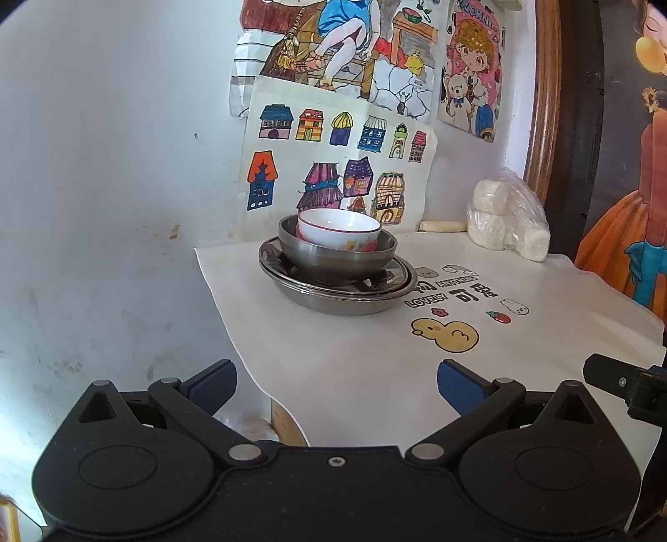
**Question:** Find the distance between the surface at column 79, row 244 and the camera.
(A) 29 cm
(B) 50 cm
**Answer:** (A) 29 cm

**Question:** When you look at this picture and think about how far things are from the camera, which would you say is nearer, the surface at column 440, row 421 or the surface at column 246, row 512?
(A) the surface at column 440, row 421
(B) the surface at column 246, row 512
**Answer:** (B) the surface at column 246, row 512

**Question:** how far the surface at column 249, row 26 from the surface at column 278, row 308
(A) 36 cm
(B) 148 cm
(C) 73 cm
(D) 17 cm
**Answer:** (A) 36 cm

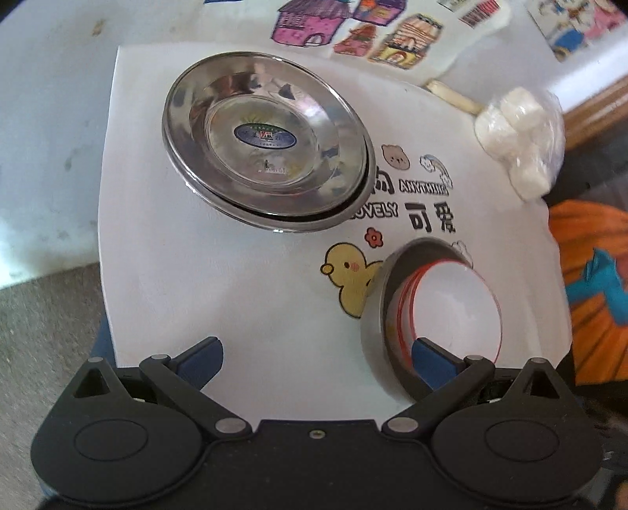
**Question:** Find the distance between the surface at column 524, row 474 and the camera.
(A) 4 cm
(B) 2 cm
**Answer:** (A) 4 cm

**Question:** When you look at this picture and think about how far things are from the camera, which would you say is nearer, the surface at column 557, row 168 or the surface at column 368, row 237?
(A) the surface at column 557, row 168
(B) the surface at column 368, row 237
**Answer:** (B) the surface at column 368, row 237

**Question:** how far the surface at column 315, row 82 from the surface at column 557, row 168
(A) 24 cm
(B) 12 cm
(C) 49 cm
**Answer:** (C) 49 cm

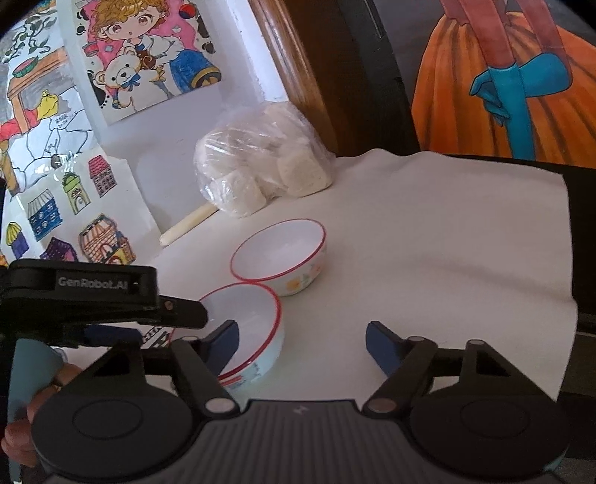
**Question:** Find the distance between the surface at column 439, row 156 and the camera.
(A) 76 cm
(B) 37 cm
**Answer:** (B) 37 cm

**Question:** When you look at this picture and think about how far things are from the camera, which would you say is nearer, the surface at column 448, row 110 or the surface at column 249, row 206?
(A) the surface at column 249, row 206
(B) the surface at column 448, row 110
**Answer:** (A) the surface at column 249, row 206

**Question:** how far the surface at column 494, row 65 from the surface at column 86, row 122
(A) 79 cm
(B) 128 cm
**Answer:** (A) 79 cm

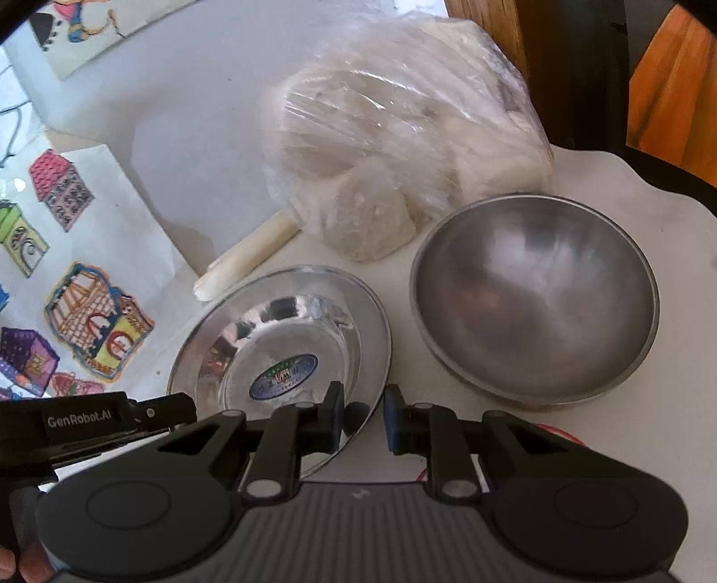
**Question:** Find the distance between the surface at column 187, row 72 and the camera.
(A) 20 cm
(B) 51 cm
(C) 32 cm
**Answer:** (A) 20 cm

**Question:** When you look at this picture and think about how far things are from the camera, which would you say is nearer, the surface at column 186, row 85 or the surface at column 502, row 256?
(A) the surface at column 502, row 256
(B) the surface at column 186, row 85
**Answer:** (A) the surface at column 502, row 256

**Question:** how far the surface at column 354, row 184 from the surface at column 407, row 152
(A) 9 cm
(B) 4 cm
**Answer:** (B) 4 cm

